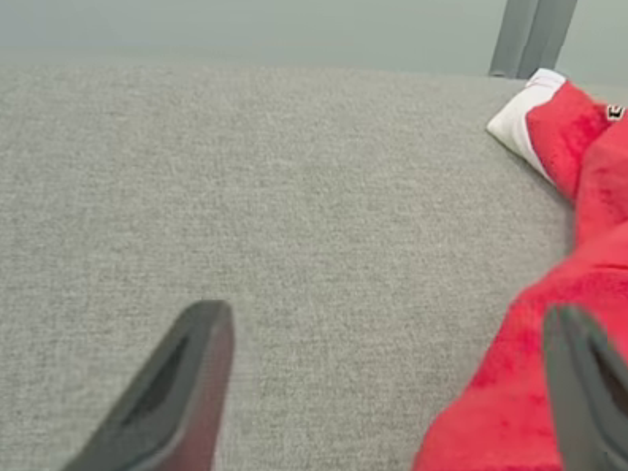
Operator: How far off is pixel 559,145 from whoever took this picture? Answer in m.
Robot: 0.329 meters
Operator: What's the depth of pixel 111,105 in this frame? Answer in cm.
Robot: 35.8 centimeters
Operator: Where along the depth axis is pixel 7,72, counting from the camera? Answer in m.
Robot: 0.381 meters
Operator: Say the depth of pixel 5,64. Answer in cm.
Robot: 39.1 centimeters
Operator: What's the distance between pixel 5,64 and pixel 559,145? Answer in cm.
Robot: 26.7 centimeters
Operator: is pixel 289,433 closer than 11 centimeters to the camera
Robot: no
